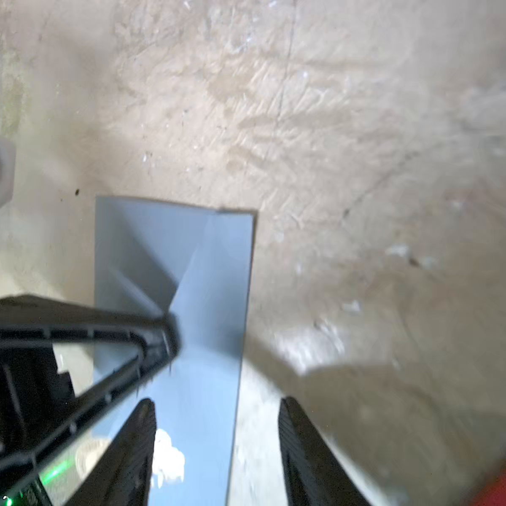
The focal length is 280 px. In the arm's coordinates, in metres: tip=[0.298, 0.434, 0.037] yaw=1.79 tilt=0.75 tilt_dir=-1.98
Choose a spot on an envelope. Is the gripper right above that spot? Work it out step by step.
Envelope: pixel (172, 251)
Spot straight below the gripper: (250, 387)
Error right in the image ≈ -0.040 m
Error up in the image ≈ 0.049 m
Image right, in the arm's axes = (cos(yaw), sin(yaw)) = (cos(1.79), sin(1.79)) = (-0.217, 0.976)
Image up, in the arm's axes = (-sin(yaw), cos(yaw)) = (-0.976, -0.217)
Move = error right * image right + error up * image up = -0.040 * (-0.217, 0.976) + 0.049 * (-0.976, -0.217) = (-0.039, -0.050) m
New position = tip + move = (0.298, 0.434) + (-0.039, -0.050) = (0.259, 0.384) m
Distance to move = sqrt((-0.039)^2 + (-0.050)^2) = 0.063 m
Lined up (within 0.02 m)? 0.063 >= 0.02, so no
